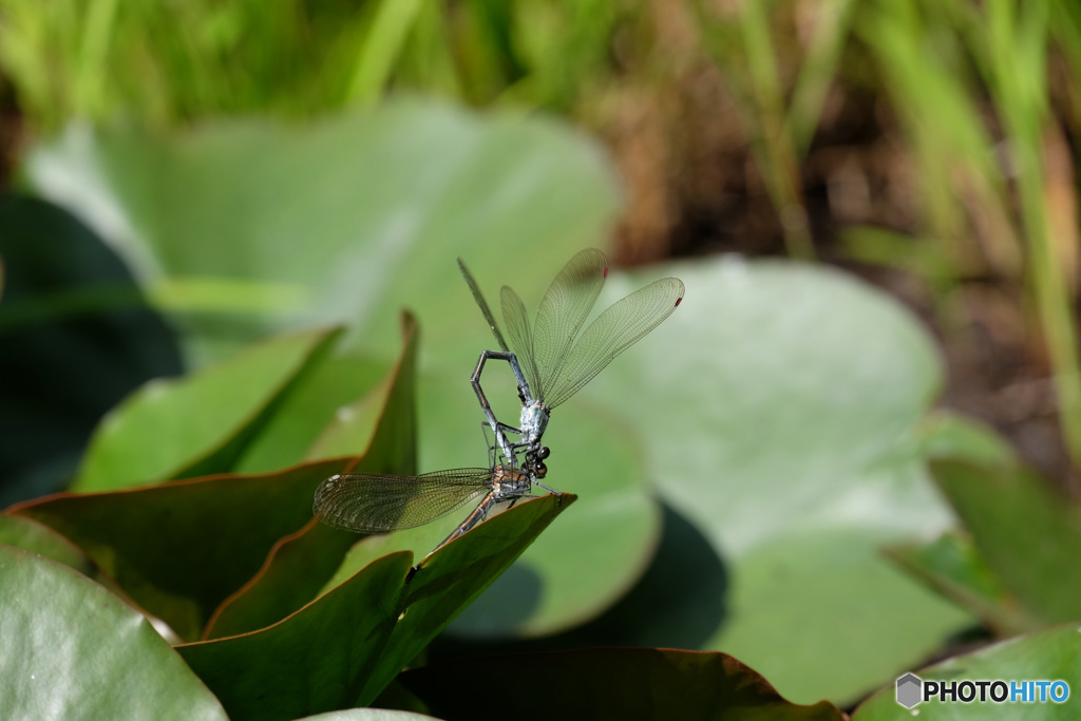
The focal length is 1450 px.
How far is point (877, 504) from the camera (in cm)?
22.4
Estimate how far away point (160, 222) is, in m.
0.268
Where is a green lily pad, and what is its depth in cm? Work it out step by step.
Location: (328, 211)
Endpoints: (43, 193), (614, 202)
Apparent span = √((614 − 43)² + (202 − 193)²) = 571 px
Actual span ≈ 10.6 cm
Depth = focal length × actual span ÷ apparent span = 1450 × 10.6 ÷ 571 = 26.9 cm
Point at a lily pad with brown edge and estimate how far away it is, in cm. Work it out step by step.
Location: (187, 533)
Endpoints: (8, 510), (353, 461)
Apparent span = √((353 − 8)² + (510 − 461)²) = 348 px
Actual span ≈ 4.0 cm
Depth = focal length × actual span ÷ apparent span = 1450 × 4.0 ÷ 348 = 16.7 cm
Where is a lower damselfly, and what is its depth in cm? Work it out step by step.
Location: (415, 497)
Endpoints: (314, 508), (532, 487)
Apparent span = √((532 − 314)² + (508 − 487)²) = 219 px
Actual span ≈ 2.4 cm
Depth = focal length × actual span ÷ apparent span = 1450 × 2.4 ÷ 219 = 15.9 cm
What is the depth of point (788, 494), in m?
0.224
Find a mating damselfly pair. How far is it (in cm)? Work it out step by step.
Location: (538, 392)
Endpoints: (354, 531), (675, 278)
Apparent span = √((675 − 354)² + (531 − 278)²) = 409 px
Actual span ≈ 5.4 cm
Depth = focal length × actual span ÷ apparent span = 1450 × 5.4 ÷ 409 = 19.1 cm
